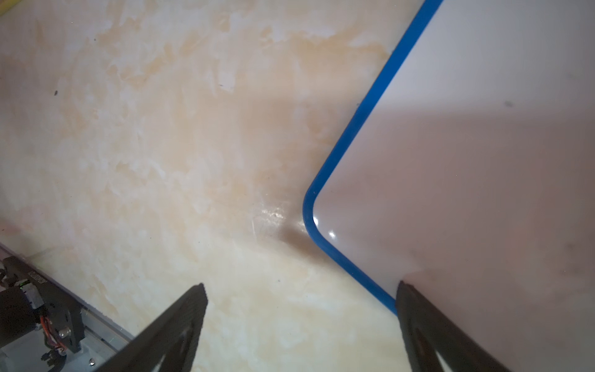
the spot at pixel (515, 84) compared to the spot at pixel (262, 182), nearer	The spot at pixel (515, 84).
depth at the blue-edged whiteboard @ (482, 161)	82 mm.
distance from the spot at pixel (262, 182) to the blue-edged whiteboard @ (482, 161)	103 mm.
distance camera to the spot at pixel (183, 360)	82 mm.
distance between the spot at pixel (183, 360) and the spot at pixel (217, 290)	74 mm.
